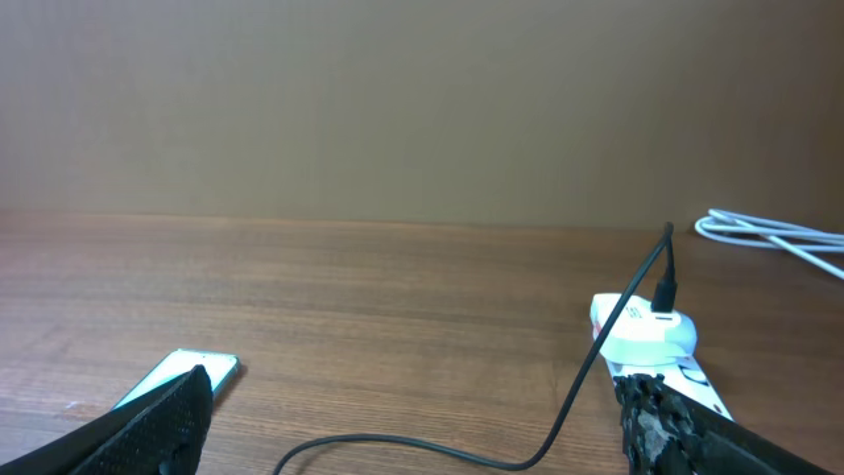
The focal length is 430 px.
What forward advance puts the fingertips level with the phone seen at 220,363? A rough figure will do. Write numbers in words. Twenty-one centimetres
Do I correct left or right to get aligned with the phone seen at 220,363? Left
